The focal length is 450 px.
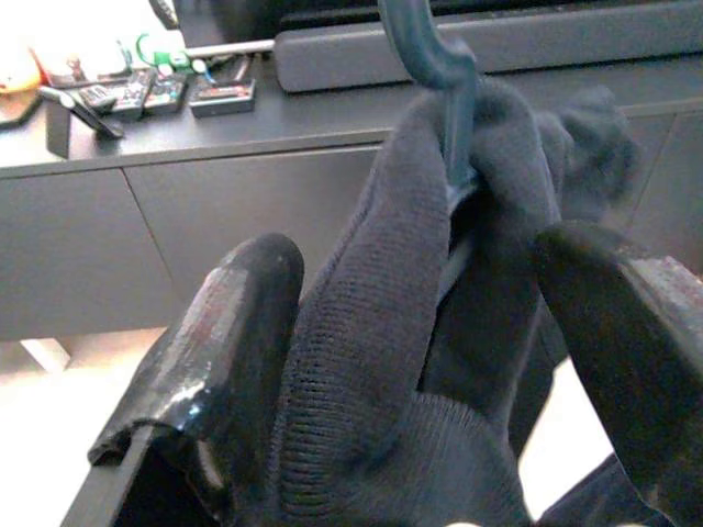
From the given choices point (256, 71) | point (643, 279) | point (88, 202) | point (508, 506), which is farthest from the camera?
point (256, 71)

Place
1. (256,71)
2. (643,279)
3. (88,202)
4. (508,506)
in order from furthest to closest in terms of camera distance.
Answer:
(256,71), (88,202), (508,506), (643,279)

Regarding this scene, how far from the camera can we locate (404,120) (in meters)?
0.106

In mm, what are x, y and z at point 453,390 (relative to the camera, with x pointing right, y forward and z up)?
(25, 107, -33)

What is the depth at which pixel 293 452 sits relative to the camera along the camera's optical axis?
0.240 feet

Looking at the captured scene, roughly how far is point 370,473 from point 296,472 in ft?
0.046

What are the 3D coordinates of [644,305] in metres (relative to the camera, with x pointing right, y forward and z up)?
(0.043, 0.064, -0.007)

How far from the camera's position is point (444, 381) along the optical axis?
0.107m

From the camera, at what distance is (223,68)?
2.540ft

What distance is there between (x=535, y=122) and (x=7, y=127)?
33.53 inches

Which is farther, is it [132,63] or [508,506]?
[132,63]

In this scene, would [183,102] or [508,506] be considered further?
[183,102]

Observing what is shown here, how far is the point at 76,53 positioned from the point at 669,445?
1.004 m

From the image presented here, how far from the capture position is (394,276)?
8.4 centimetres

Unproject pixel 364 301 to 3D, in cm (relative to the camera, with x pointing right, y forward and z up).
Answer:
(0.2, 8.1, -0.8)

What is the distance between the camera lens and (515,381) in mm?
112

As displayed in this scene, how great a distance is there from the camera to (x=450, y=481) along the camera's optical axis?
0.275 feet

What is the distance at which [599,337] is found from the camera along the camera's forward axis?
7.7 cm

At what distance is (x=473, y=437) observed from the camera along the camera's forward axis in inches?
3.55

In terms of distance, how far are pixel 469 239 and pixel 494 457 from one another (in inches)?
1.99

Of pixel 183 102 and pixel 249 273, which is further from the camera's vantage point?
pixel 183 102

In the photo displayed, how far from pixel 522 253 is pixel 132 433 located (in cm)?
8.8
